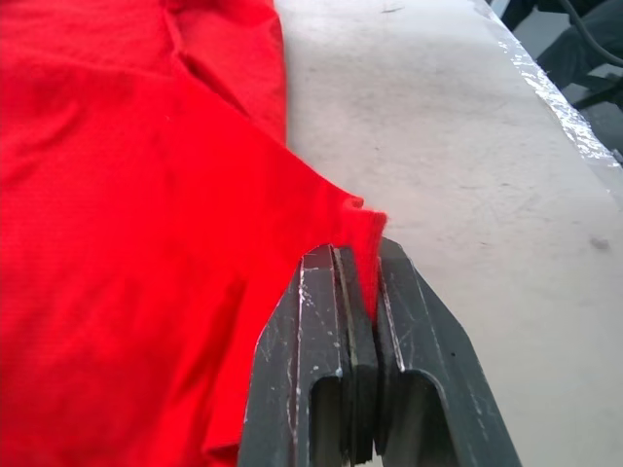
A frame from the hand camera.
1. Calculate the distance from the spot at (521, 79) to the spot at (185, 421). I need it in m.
0.316m
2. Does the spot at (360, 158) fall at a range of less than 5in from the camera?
no
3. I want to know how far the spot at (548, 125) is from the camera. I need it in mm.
251mm
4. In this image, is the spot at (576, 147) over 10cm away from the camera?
yes
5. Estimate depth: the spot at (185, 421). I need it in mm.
97mm
